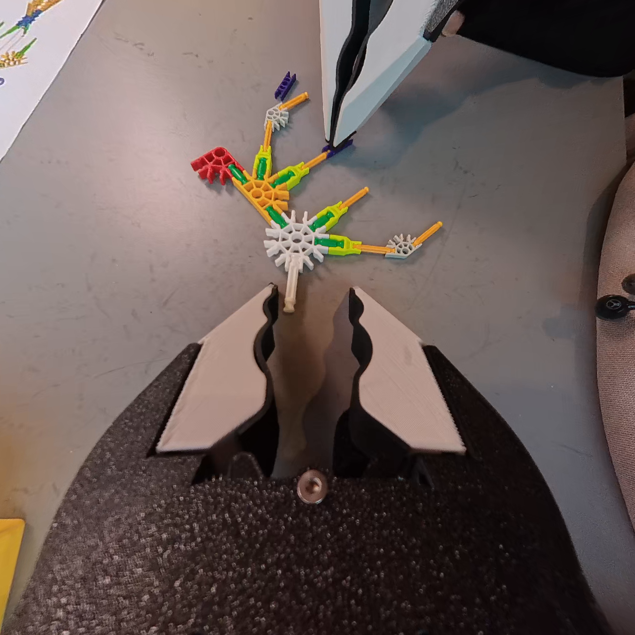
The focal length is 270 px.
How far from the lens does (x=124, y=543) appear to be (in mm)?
45

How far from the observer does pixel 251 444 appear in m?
0.069

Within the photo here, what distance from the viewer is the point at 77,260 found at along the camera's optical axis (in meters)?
0.155

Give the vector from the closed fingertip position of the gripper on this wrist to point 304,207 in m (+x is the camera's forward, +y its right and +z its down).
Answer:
(0.016, -0.008, -0.055)

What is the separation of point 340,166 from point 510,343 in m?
0.150

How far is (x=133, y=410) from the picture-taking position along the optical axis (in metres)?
0.071

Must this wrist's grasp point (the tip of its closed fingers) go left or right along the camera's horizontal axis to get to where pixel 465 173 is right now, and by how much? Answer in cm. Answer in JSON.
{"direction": "right", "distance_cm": 9.8}

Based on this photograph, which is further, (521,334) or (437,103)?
(437,103)

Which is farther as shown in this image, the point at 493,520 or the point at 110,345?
the point at 110,345

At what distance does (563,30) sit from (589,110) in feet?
0.192

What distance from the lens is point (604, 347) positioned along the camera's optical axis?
14.2cm

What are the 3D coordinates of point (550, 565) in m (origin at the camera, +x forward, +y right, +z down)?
(0.045, 0.040, 0.042)

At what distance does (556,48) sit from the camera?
193 millimetres

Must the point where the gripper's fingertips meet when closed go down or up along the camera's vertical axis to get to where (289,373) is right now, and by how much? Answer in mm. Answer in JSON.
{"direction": "down", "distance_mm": 45}

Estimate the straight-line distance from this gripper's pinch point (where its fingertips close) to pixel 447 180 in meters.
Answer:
0.117

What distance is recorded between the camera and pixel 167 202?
0.166 m

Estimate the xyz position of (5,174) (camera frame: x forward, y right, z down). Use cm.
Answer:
(16.6, -19.5, -8.9)

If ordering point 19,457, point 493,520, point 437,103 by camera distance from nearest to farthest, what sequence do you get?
point 493,520 < point 19,457 < point 437,103

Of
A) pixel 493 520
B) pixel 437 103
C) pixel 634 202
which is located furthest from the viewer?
pixel 437 103

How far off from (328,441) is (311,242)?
0.112m

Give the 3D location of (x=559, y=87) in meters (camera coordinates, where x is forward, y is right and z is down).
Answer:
(0.196, 0.178, -0.170)

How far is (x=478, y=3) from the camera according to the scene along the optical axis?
191 mm

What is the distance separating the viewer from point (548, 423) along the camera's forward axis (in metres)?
0.142

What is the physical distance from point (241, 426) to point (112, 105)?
238 millimetres

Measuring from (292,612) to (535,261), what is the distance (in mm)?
202

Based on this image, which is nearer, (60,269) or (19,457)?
(19,457)

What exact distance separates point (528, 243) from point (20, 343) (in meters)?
0.298
